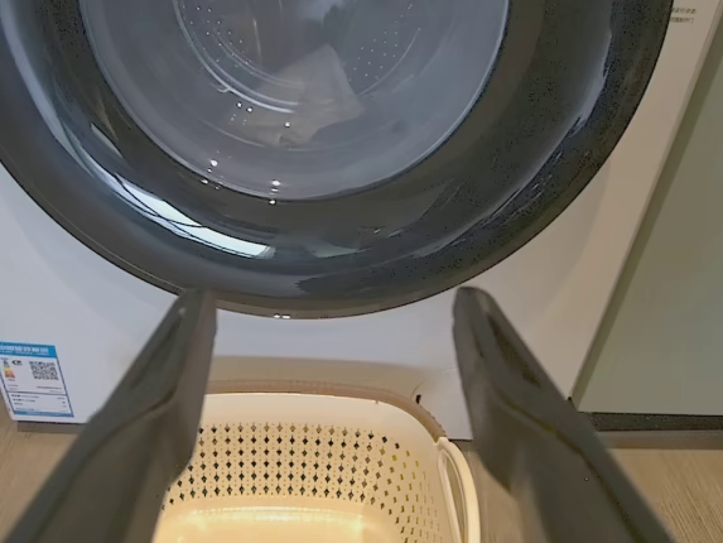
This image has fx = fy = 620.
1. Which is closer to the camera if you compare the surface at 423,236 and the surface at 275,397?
surface at 423,236
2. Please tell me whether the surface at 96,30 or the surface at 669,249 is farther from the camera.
surface at 669,249
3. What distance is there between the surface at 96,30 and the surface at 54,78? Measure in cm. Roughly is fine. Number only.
5
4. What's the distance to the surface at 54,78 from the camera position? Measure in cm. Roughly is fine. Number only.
43
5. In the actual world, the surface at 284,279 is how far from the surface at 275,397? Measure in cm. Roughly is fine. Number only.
14
